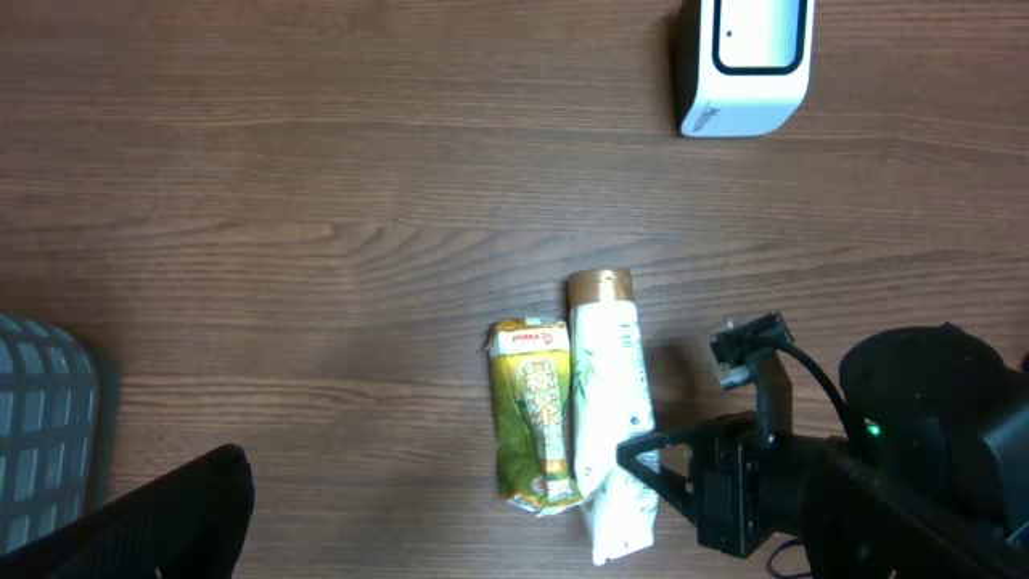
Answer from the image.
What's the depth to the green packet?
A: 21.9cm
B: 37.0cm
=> B
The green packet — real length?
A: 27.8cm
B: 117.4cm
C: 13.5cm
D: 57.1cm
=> C
